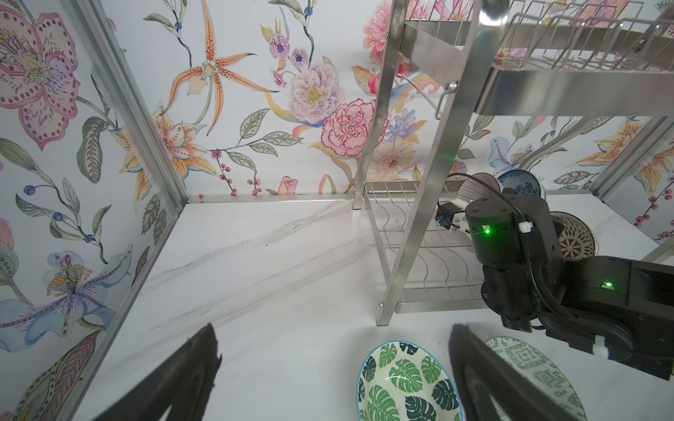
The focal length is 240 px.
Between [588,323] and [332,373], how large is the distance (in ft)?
0.96

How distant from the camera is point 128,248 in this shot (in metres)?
0.47

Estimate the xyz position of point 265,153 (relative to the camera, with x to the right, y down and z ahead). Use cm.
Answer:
(-16.5, -11.7, 56.9)

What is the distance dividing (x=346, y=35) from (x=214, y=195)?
1.554 feet

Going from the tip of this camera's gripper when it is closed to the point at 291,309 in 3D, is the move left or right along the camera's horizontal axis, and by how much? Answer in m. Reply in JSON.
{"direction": "left", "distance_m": 0.071}

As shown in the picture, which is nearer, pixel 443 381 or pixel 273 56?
pixel 443 381

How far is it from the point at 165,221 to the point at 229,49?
406 mm

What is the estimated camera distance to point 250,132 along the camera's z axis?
535 millimetres

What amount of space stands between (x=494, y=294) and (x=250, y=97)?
20.41 inches

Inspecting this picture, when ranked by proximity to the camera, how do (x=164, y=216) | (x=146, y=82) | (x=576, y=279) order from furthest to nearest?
(x=164, y=216)
(x=146, y=82)
(x=576, y=279)

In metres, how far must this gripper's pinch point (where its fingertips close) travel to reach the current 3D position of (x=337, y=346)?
0.32

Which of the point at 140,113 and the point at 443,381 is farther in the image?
the point at 140,113

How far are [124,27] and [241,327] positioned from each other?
510 mm

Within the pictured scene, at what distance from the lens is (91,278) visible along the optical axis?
38.9cm

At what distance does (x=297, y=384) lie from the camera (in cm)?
33.1

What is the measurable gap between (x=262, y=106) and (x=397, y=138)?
0.32 m

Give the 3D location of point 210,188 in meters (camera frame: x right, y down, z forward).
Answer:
(-0.319, -0.040, 0.613)

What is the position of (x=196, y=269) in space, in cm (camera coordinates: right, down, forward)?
(-26.2, 11.5, 45.2)

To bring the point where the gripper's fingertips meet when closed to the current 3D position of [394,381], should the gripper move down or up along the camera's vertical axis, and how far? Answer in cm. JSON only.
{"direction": "down", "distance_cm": 18.1}

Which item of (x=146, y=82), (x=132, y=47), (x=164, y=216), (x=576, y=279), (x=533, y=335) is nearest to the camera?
(x=576, y=279)

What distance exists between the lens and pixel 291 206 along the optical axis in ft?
1.93

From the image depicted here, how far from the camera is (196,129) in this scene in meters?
0.52

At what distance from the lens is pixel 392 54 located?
32.6 centimetres

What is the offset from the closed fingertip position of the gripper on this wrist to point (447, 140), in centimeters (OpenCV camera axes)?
(9.5, -10.0, 10.1)

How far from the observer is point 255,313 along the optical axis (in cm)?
39.8

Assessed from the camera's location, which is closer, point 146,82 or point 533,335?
point 533,335

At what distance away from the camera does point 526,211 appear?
9.00 inches
